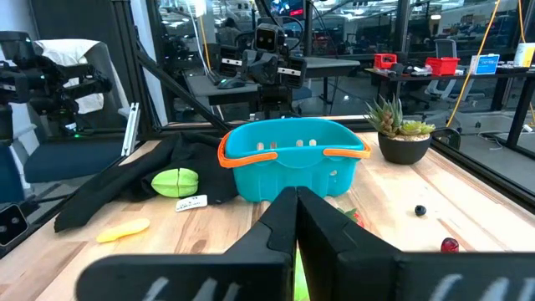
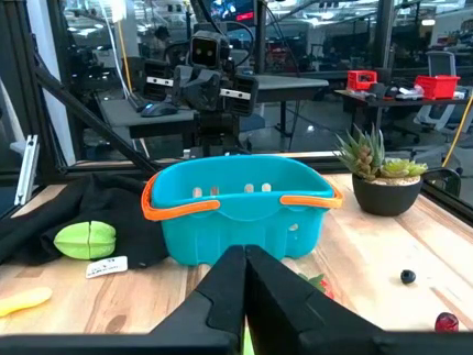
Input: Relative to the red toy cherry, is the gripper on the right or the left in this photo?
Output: left
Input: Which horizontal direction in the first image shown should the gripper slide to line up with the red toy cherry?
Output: right
